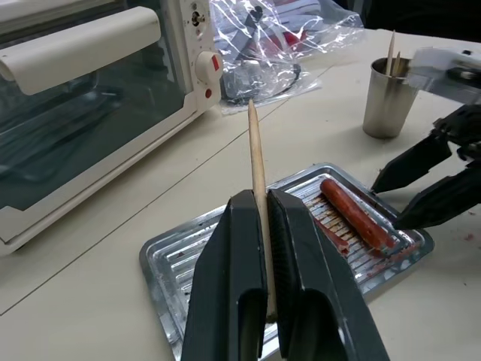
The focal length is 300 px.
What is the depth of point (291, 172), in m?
0.354
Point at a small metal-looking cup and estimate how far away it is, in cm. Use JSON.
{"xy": [391, 98], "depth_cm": 34.6}
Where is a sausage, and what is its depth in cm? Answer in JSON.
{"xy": [374, 236], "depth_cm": 25.7}
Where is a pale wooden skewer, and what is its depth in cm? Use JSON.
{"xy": [254, 135], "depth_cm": 14.7}
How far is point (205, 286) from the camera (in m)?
0.064
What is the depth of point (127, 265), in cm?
28.2
